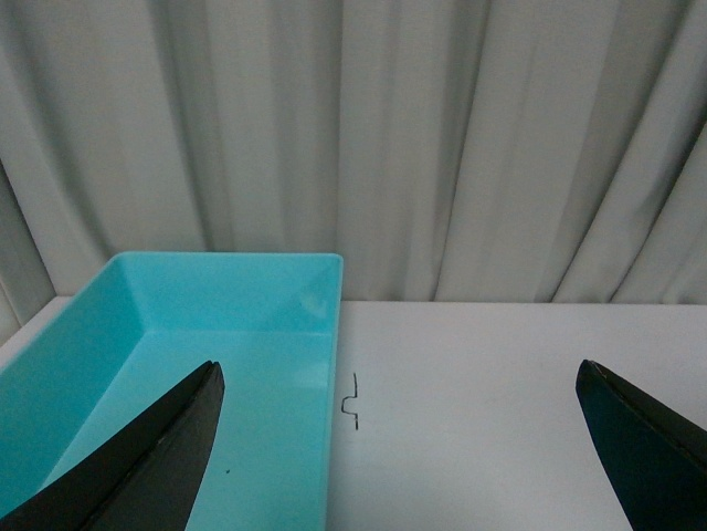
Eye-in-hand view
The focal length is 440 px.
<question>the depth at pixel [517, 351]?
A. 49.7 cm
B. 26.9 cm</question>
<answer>A. 49.7 cm</answer>
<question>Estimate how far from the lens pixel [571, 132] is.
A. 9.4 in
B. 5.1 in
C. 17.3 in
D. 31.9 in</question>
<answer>C. 17.3 in</answer>
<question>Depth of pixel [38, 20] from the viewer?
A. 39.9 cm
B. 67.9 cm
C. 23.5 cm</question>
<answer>A. 39.9 cm</answer>
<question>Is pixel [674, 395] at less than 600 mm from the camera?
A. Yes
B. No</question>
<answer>A. Yes</answer>
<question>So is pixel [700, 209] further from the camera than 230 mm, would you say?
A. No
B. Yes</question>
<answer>B. Yes</answer>
